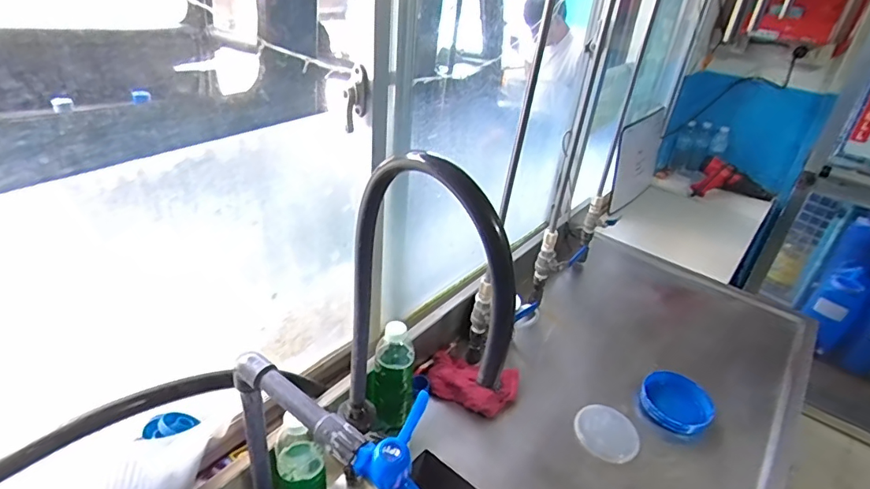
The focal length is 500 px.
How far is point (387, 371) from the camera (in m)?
0.757
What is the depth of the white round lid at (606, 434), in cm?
86.1
